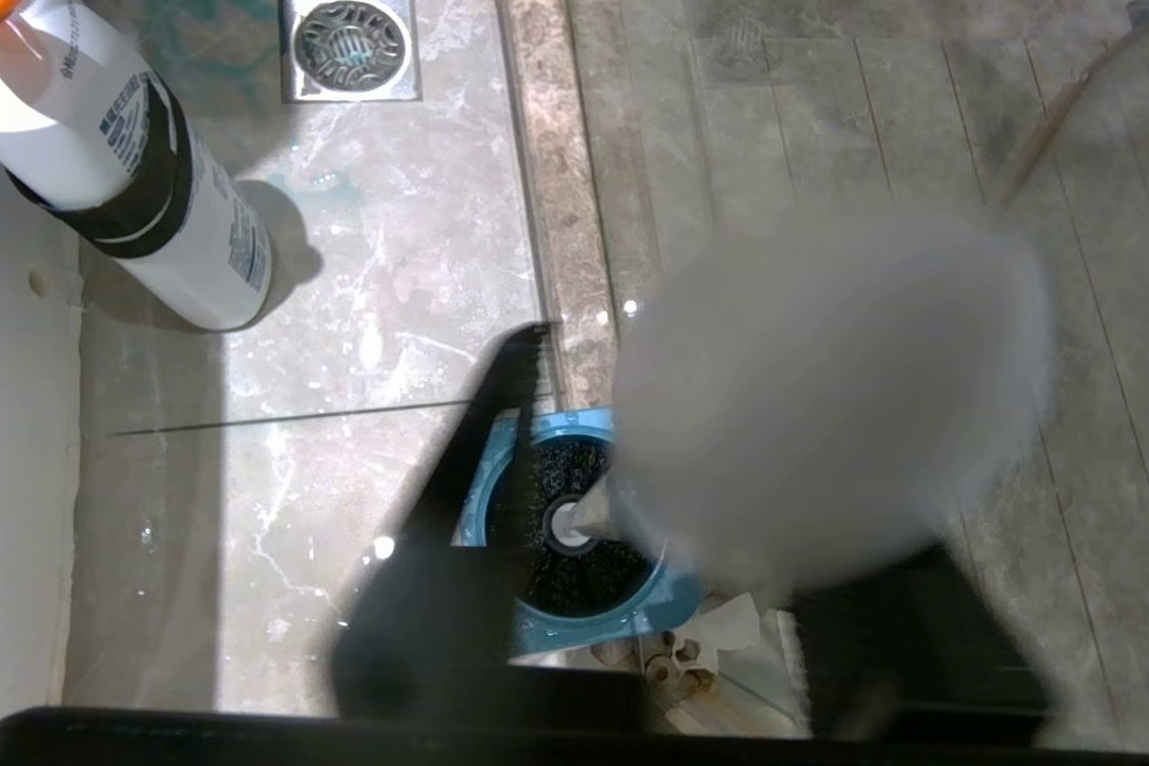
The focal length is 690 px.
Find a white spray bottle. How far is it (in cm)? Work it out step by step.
Location: (116, 181)
Edges: (37, 204), (165, 83)
Apparent span = √((165 − 37)² + (204 − 83)²) = 176 px
Actual span ≈ 7.6 cm
Distance = focal length × actual span ÷ apparent span = 690 × 7.6 ÷ 176 = 29.8 cm
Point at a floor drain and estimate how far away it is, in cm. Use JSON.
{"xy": [350, 42], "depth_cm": 52.0}
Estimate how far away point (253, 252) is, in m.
0.427
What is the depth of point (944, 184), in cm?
55.9
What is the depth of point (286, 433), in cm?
45.1
